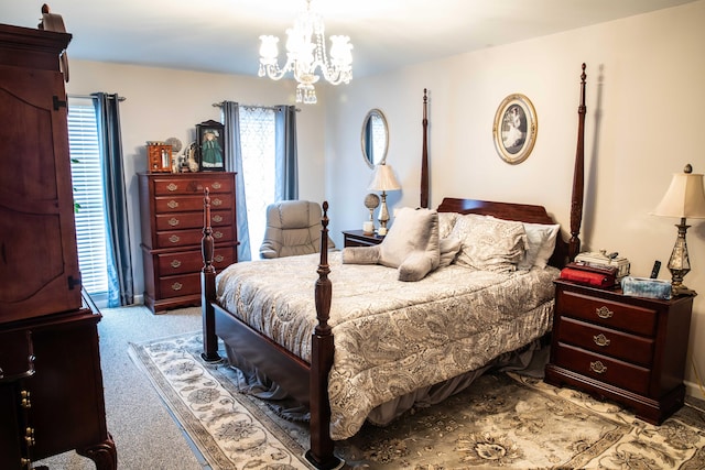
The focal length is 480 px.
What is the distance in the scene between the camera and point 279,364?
2.65m

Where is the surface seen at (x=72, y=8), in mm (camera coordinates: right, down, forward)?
(-1718, -1390, 2926)

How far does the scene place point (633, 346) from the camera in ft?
9.02

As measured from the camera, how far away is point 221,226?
4.98 metres

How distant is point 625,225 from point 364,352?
2092mm

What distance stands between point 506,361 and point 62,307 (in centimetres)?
276

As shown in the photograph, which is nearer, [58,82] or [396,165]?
[58,82]

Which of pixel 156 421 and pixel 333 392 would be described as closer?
pixel 333 392

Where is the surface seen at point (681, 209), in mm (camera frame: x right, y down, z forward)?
(1826, -141, 2652)

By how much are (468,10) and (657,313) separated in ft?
6.91

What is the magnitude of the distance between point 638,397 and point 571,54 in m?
2.34

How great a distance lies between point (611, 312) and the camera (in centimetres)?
283

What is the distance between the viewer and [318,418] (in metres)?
2.26

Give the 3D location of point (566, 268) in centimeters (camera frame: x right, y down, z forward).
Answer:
(139, 21, 310)

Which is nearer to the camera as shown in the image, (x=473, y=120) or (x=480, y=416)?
(x=480, y=416)

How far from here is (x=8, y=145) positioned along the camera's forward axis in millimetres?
1523

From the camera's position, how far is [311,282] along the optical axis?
9.84 ft

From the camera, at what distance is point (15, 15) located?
9.96ft

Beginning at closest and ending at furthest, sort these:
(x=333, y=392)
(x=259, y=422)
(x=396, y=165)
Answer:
(x=333, y=392), (x=259, y=422), (x=396, y=165)

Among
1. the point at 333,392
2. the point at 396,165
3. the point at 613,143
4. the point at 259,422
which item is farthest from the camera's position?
the point at 396,165

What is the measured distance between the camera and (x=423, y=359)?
2.57m

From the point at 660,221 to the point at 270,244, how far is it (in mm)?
3157

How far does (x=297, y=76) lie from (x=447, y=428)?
7.18ft
